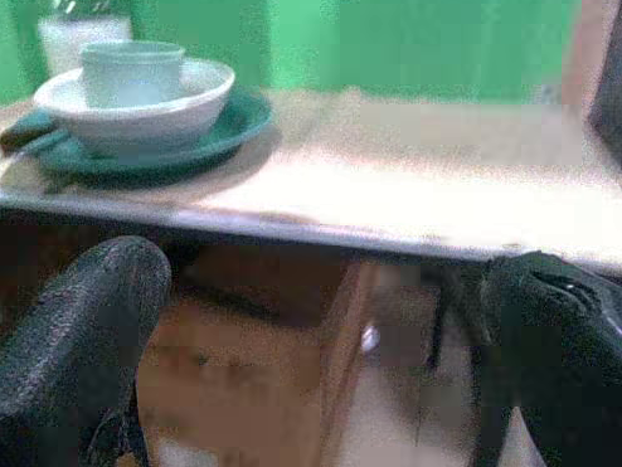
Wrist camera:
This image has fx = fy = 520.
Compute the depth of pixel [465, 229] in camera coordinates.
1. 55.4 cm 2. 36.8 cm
2.
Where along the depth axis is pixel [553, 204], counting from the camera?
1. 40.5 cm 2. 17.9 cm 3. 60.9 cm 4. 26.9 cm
1.
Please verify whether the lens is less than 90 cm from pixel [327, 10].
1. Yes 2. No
1.
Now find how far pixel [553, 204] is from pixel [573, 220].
2.5 cm
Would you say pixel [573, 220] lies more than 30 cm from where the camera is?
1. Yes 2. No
1.
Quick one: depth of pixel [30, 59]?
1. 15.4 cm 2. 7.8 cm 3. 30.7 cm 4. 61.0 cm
4.
